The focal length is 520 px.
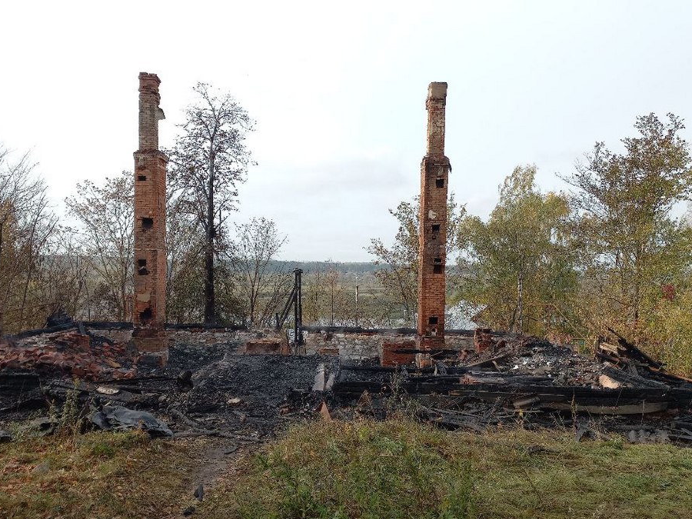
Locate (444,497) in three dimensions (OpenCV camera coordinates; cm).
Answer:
(92, 222, 491)

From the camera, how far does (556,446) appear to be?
279 inches

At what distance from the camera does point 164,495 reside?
5525 millimetres

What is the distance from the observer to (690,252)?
67.5ft

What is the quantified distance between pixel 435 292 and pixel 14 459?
33.3ft

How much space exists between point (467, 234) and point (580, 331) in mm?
7699

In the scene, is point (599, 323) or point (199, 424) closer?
point (199, 424)

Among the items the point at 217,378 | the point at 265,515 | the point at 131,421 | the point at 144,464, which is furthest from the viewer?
the point at 217,378

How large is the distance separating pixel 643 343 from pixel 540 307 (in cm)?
805

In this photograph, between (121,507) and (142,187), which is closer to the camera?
(121,507)

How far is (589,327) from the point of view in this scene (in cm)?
1895

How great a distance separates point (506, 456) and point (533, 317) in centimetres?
2165

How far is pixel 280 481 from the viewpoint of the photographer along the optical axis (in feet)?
18.4

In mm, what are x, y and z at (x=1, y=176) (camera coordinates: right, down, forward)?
(-12663, -3046, 18763)

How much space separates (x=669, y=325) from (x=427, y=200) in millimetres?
8457

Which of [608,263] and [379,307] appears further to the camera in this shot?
[379,307]

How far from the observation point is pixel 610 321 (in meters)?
18.5

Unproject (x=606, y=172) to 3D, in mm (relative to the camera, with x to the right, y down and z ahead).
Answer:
(10487, -3507, 21453)

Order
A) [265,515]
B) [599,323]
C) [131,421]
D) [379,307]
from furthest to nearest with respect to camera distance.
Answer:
[379,307] → [599,323] → [131,421] → [265,515]

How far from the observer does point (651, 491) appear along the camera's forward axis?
5.64 metres

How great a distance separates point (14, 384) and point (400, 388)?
6.93 meters

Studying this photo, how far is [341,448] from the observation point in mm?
6482

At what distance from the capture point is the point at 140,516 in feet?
16.2
